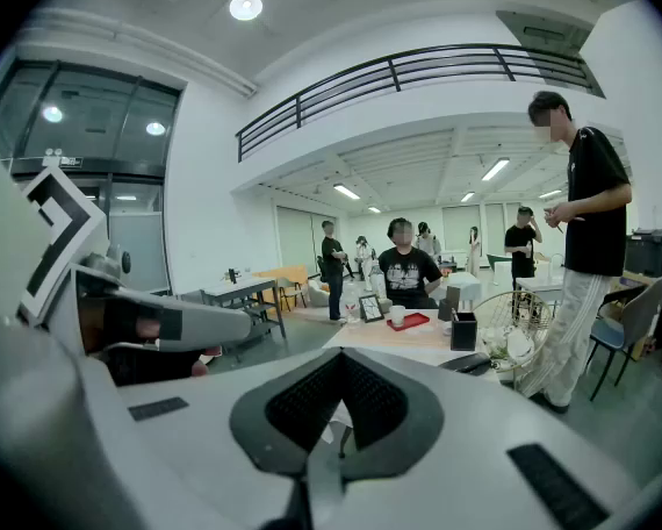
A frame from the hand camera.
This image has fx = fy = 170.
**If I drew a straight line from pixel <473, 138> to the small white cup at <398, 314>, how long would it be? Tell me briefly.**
Roughly 3.13 m.

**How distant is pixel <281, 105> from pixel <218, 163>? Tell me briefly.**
Straight line: 1.51 m.

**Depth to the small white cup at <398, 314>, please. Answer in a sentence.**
It's about 0.76 m away.

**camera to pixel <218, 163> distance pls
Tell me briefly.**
Looks like 2.66 m.

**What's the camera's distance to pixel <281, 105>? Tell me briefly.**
Depth: 2.29 m.

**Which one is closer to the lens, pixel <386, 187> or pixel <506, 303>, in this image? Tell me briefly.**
Closer: pixel <506, 303>

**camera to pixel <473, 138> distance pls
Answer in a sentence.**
Its depth is about 1.86 m.

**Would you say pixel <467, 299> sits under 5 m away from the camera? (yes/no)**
Yes

